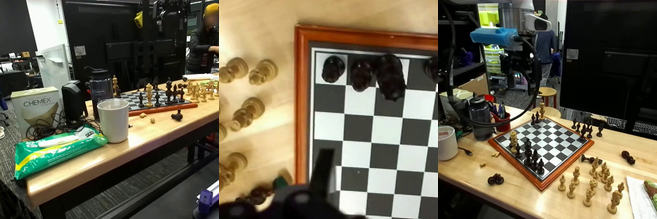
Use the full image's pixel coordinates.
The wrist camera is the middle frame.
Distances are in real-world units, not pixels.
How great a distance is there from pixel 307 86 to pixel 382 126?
0.113 metres

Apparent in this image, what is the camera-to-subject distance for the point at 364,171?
504 millimetres

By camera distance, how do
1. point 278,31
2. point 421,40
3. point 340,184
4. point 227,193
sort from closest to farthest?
point 421,40, point 278,31, point 340,184, point 227,193

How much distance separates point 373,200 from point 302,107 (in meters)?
0.172

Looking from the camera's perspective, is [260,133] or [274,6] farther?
[260,133]

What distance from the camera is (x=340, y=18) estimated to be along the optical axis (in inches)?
18.28

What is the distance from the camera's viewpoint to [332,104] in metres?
0.480

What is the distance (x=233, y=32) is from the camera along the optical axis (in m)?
0.488

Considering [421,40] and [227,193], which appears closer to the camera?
[421,40]

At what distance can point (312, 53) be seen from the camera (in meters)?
0.464

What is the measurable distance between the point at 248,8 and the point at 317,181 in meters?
0.393

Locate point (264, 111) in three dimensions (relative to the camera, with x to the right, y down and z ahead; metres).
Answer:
(-0.088, 0.004, 0.516)

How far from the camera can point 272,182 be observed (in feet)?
1.800

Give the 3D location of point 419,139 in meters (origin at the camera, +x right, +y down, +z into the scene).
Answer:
(0.126, 0.042, 0.481)

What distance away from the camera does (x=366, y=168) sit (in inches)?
19.77

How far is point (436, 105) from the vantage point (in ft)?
1.521

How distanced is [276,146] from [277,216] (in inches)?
16.60
